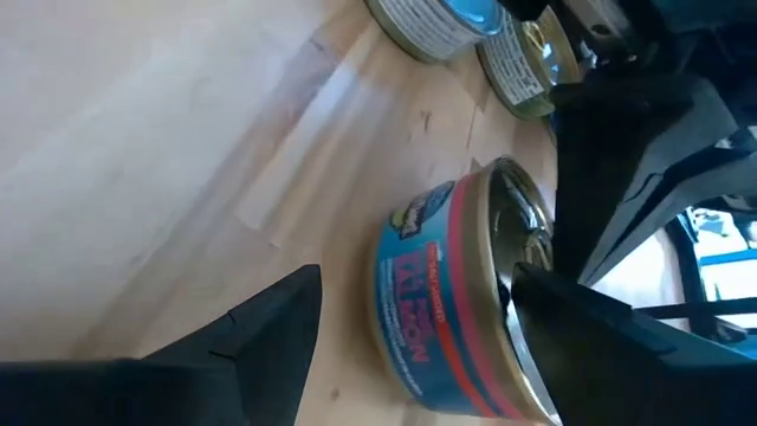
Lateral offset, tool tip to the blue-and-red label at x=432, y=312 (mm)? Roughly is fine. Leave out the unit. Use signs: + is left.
-3

